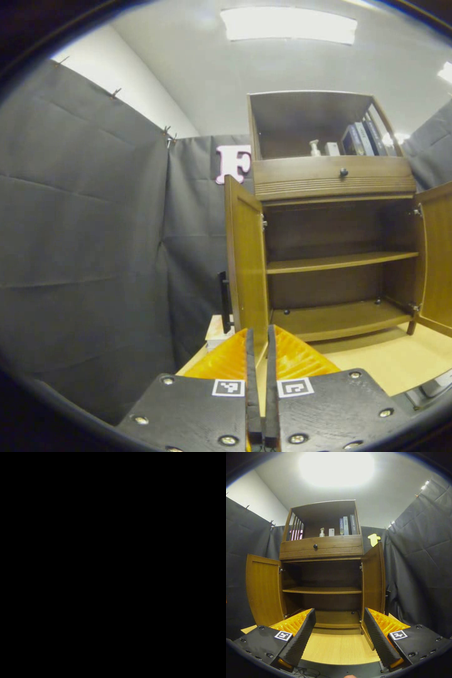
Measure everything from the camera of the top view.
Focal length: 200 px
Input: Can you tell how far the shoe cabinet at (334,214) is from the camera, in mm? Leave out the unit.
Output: 811
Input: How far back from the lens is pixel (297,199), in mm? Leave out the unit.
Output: 545
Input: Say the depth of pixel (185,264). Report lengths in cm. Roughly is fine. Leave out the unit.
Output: 125
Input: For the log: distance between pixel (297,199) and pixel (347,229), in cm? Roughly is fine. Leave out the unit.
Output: 43
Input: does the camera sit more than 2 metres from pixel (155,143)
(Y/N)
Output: N
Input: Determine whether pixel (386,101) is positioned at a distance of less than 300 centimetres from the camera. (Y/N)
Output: Y
